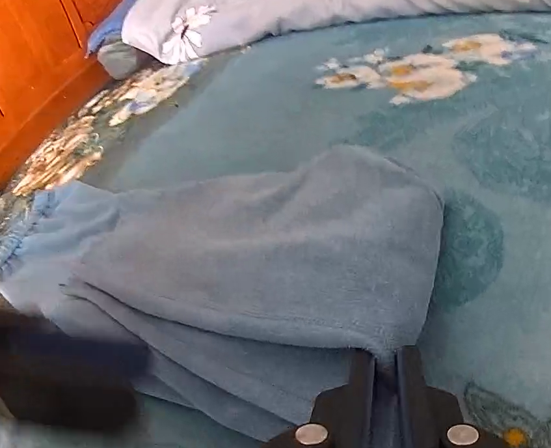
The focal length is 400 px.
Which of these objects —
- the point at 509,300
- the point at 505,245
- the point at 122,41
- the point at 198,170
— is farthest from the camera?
the point at 122,41

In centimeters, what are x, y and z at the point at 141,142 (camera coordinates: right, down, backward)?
(-18.0, -10.5, -49.9)

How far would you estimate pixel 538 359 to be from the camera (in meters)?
0.128

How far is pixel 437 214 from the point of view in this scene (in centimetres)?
16.4

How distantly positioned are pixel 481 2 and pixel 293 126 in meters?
0.294

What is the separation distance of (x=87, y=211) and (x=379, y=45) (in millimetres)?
360

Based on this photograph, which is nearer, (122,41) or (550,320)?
(550,320)

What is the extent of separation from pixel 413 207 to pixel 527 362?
81 millimetres

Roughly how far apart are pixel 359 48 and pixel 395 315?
0.401 metres

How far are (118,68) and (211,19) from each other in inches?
11.98

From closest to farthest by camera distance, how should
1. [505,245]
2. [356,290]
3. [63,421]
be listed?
[63,421]
[356,290]
[505,245]

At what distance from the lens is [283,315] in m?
0.138

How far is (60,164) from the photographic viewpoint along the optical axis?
62.9 centimetres

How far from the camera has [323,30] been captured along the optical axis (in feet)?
1.750

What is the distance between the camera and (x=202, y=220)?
0.226 metres

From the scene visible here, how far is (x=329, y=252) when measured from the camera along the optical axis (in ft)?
0.485

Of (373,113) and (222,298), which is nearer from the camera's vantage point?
(222,298)

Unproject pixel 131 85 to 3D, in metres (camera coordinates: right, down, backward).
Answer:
(-0.311, -0.282, -0.763)

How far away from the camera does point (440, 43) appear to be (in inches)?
14.75

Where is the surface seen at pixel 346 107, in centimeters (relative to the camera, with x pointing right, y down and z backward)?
(6.0, -10.5, -34.6)

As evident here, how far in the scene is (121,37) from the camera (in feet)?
2.538

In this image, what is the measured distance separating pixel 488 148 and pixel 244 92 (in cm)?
31.6

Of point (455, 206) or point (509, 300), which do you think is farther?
point (455, 206)
